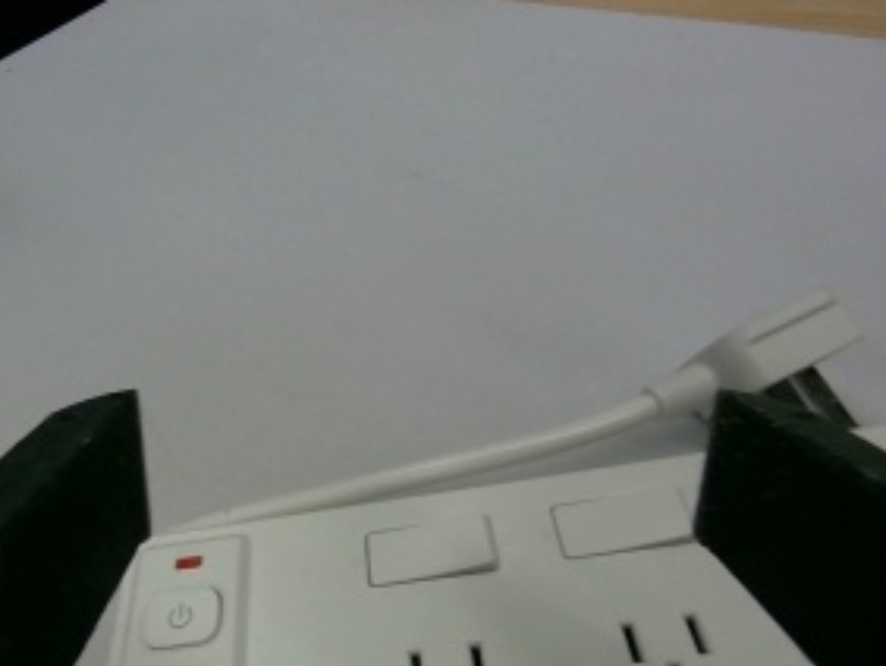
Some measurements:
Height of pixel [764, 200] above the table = 0 millimetres.
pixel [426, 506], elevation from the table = 25 millimetres.
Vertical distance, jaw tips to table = 81 millimetres.
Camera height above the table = 170 millimetres.
